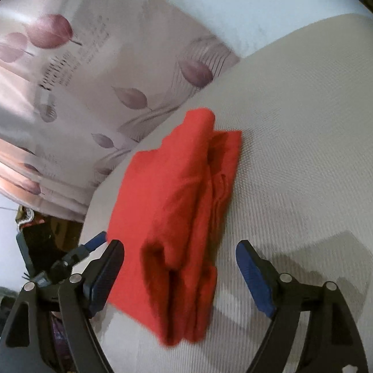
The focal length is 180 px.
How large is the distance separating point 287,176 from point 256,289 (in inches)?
3.93

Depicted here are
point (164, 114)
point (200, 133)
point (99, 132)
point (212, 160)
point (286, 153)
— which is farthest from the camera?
point (99, 132)

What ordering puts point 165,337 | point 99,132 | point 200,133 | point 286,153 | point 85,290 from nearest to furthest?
point 85,290, point 165,337, point 286,153, point 200,133, point 99,132

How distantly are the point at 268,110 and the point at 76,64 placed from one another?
14.66 inches

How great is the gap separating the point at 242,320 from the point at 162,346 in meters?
0.108

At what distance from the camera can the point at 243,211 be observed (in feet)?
0.507

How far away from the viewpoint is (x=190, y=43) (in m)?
0.258

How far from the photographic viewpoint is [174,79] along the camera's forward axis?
1.101 ft

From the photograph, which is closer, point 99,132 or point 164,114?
point 164,114

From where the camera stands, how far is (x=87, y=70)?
27.3 centimetres

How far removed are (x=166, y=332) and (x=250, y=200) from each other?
5.53 inches

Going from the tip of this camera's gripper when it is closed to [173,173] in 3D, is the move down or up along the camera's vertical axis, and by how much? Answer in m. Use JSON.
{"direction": "up", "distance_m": 0.054}

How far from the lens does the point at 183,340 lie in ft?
0.408

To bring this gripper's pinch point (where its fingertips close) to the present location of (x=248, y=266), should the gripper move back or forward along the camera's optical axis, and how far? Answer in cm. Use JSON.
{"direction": "back", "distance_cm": 4.0}

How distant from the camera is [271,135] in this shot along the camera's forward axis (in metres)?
0.163

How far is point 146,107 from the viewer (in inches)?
15.60

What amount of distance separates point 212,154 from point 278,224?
4.11 inches

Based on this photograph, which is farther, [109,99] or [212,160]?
[109,99]

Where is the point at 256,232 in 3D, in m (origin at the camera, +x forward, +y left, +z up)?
(0.135, -0.059, -0.038)

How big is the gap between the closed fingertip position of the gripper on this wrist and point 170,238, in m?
0.009

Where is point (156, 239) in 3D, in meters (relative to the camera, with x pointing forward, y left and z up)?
(0.132, 0.023, -0.041)

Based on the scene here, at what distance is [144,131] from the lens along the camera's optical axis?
0.468 metres

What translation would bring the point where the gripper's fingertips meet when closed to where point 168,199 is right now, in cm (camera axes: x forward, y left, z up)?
(2.2, 1.1, 3.1)

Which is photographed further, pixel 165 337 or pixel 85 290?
pixel 165 337

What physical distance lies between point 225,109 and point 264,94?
0.067 meters

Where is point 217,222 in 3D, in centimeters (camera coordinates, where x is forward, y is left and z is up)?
(15.9, -2.9, -3.3)

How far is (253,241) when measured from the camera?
134 millimetres
